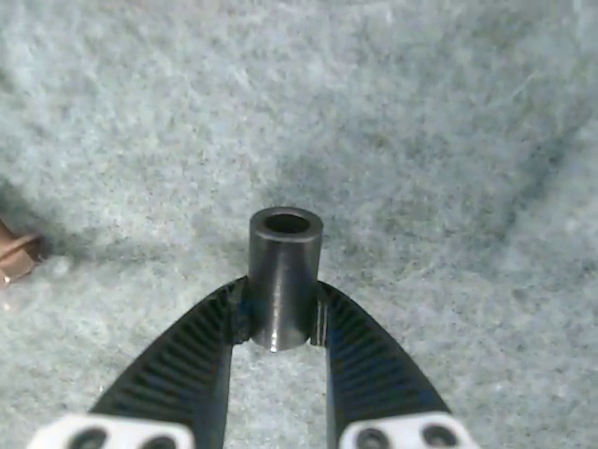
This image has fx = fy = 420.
The black sleeve — real length? Round it.
My estimate is 4 centimetres.
Could you tell me the width of the black sleeve? Round it.
Approximately 2 centimetres.
